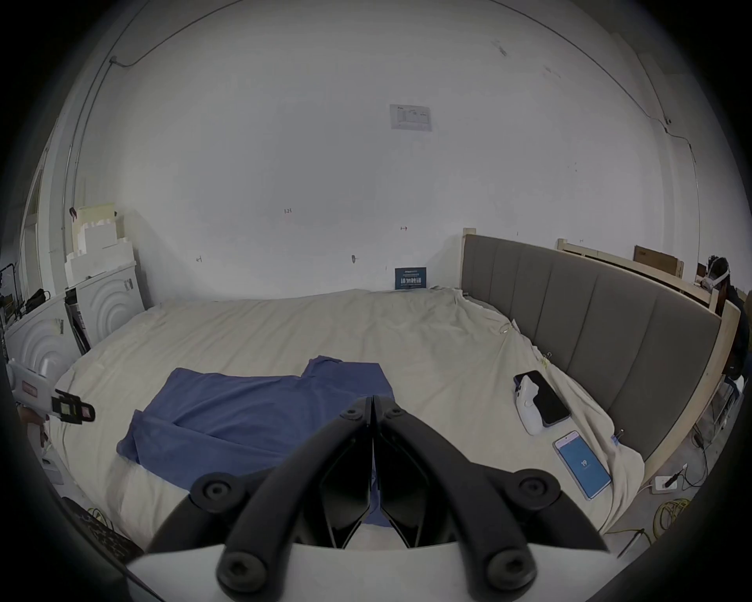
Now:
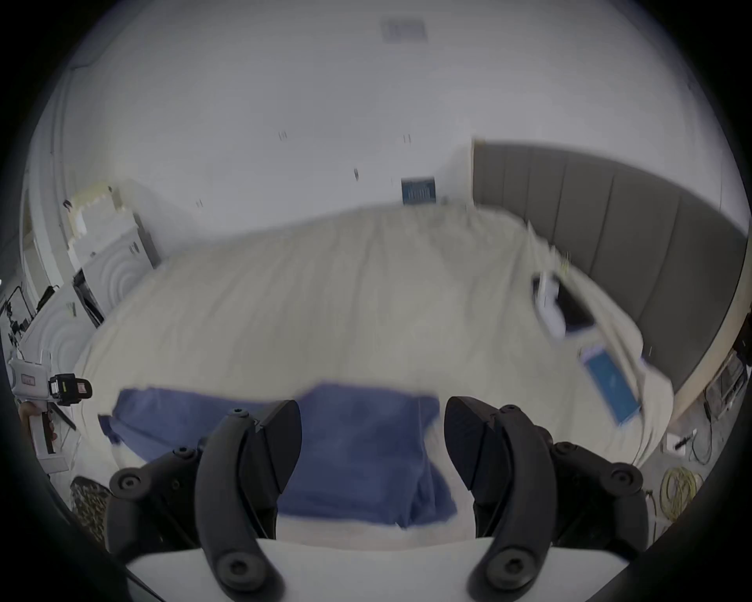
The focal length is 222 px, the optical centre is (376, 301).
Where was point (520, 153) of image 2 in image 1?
[508, 251]
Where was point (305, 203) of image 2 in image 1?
[302, 280]
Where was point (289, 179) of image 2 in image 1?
[289, 254]
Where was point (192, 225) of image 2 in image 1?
[188, 278]
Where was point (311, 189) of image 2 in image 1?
[309, 267]
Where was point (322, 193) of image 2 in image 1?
[319, 272]
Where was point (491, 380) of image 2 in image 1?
hidden
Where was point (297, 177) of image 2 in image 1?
[297, 253]
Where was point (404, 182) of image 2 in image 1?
[398, 270]
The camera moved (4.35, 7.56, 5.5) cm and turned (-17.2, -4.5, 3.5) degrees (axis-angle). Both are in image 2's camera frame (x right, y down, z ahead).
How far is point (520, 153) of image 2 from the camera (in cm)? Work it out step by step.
Match in image 1: (508, 251)
Lens distortion: too large to triangulate
Estimated depth ~ 50.6 cm
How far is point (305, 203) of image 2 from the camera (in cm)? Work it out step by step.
Match in image 1: (302, 280)
Lens distortion: too large to triangulate
Estimated depth ~ 106.7 cm
